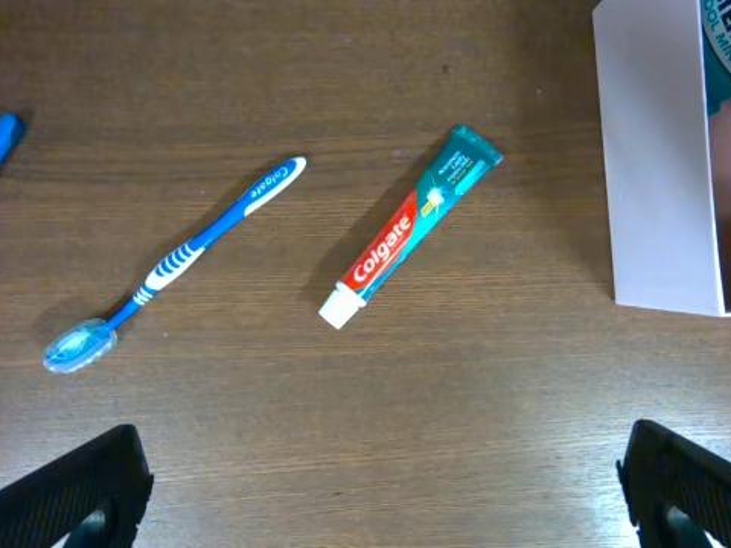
Q: If a plan requires the toothpaste tube to be right of the gripper in the camera view, is that requirement met?
A: yes
Q: Which side of the toothpaste tube do I put my fingers on to slide it closer to the gripper, left or right, in the camera view?
A: right
